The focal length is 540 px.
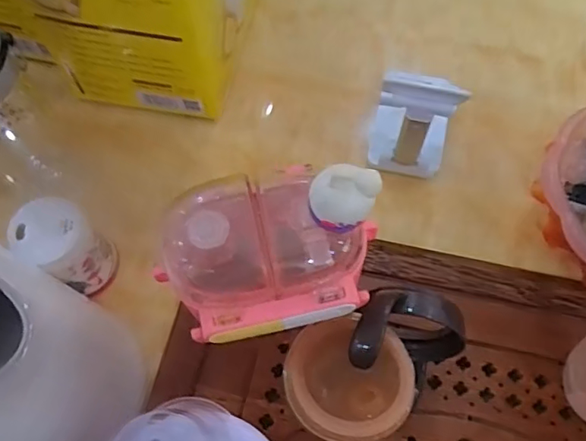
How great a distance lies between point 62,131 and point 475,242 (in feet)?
1.25

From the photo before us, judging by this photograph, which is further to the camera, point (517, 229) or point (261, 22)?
point (261, 22)

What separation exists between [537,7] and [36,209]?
21.06 inches

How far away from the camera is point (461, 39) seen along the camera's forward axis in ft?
1.86

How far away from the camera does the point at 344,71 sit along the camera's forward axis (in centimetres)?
55.2

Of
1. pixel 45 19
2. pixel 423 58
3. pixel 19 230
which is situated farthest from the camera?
pixel 423 58

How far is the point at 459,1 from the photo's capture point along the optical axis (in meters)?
0.58

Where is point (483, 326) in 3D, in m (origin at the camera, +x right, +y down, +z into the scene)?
(0.162, 0.090, 0.462)

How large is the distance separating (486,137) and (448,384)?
23.7cm

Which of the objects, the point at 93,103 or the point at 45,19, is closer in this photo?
the point at 45,19

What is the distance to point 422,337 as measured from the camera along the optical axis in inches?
14.91

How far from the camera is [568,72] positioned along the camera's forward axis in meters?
0.55

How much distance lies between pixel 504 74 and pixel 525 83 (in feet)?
0.07

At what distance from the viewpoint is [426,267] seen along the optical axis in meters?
0.45

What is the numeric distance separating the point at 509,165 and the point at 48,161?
0.43 meters

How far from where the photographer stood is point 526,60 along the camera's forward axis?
0.56 meters

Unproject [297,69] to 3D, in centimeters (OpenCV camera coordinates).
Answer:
(0.5, -15.3, 55.2)

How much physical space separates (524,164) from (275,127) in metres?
0.23

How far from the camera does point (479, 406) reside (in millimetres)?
412

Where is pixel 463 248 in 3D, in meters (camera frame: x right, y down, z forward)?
(0.148, 0.024, 0.473)

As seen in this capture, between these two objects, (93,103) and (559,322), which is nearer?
(559,322)

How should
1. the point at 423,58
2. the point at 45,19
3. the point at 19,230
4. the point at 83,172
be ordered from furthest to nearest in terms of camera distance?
1. the point at 423,58
2. the point at 83,172
3. the point at 45,19
4. the point at 19,230

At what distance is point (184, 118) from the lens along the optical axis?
52.6 cm
